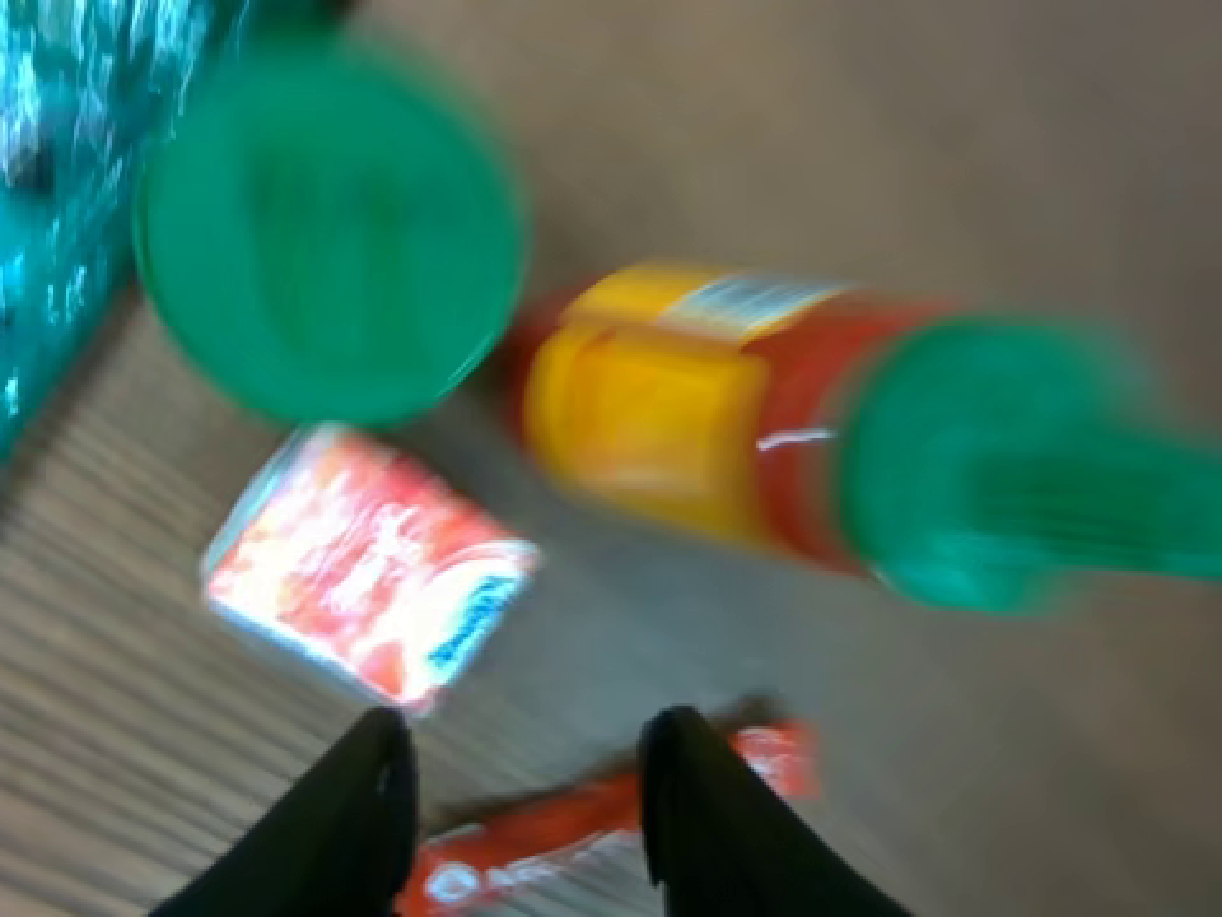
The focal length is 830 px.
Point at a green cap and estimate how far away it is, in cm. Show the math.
Position in the image: (327, 233)
Edge pixels: (193, 103), (465, 375)
Size in pixels = √((465 − 193)² + (375 − 103)²) = 385 px
Real size ≈ 6.3 cm
Depth = focal length × real size ÷ size in pixels = 830 × 6.3 ÷ 385 = 13.6 cm
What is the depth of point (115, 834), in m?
0.228
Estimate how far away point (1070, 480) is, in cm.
9.5
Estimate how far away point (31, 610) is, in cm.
21.2
